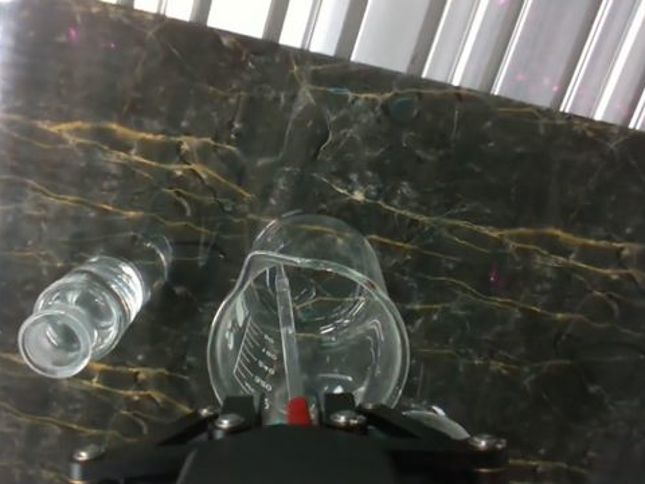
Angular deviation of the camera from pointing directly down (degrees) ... 15
